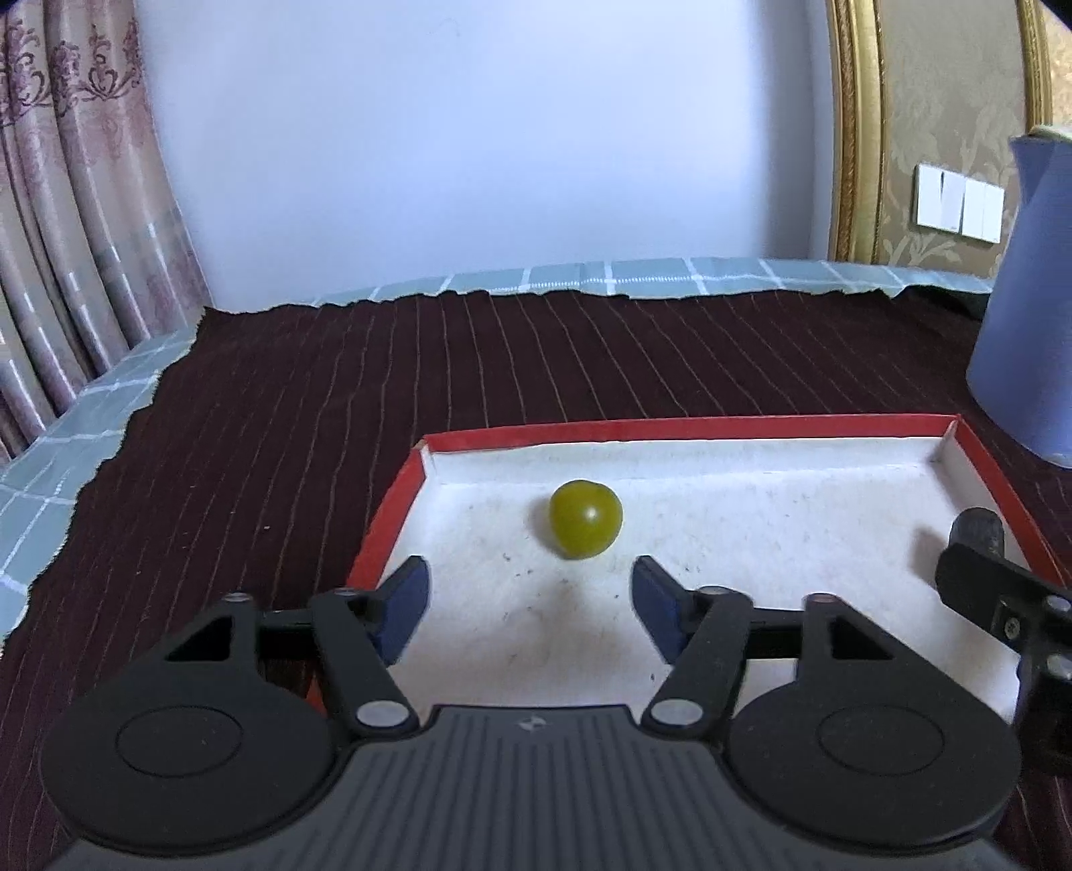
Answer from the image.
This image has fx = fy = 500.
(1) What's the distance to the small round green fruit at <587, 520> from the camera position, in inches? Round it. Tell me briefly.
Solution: The depth of the small round green fruit at <587, 520> is 8 inches.
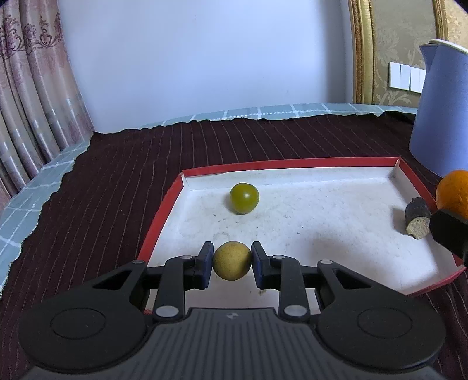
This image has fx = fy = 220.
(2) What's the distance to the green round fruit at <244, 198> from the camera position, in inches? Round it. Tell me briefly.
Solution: The depth of the green round fruit at <244, 198> is 9 inches.
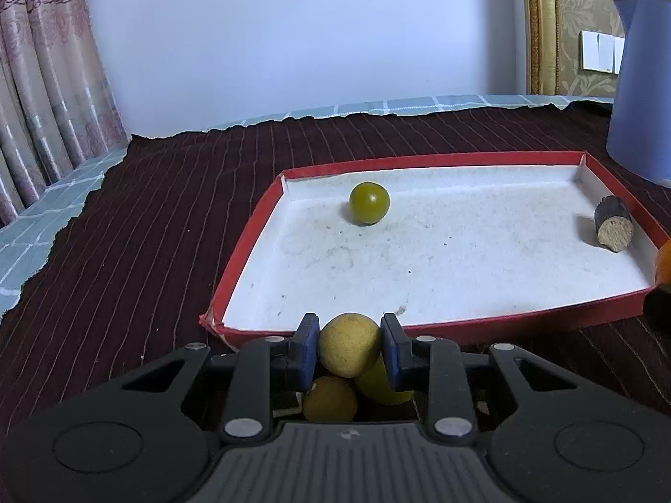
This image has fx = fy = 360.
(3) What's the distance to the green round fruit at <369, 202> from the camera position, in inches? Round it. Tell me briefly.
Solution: The depth of the green round fruit at <369, 202> is 11 inches.
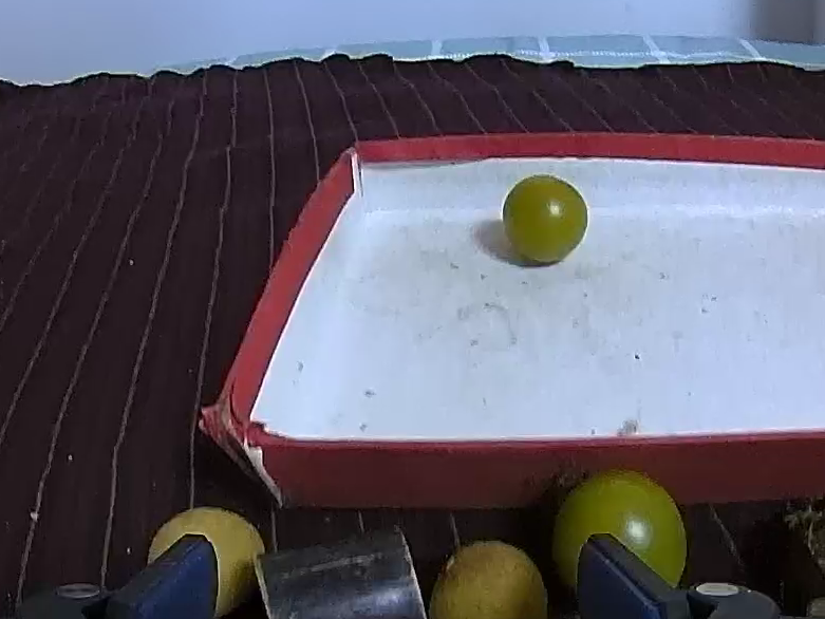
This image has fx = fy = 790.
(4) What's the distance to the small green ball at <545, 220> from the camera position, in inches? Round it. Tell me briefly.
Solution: The depth of the small green ball at <545, 220> is 12 inches.
